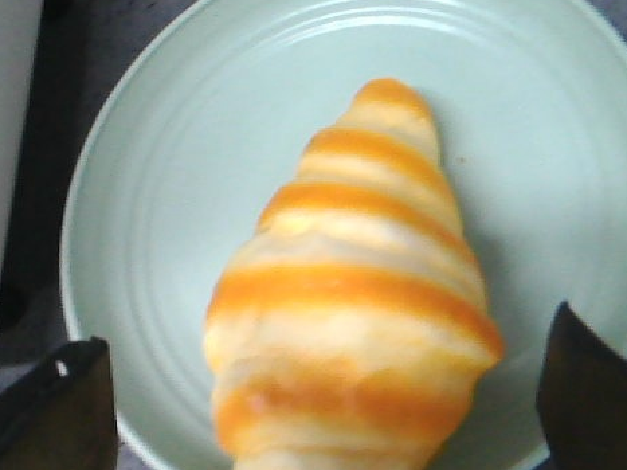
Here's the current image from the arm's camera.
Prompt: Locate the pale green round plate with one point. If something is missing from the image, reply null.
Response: x=557, y=85

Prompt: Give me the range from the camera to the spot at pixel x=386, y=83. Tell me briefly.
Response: It's 8.8 inches away.

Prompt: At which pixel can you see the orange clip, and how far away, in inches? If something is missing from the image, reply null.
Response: null

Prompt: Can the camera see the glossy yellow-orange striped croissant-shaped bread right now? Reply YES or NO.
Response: YES.

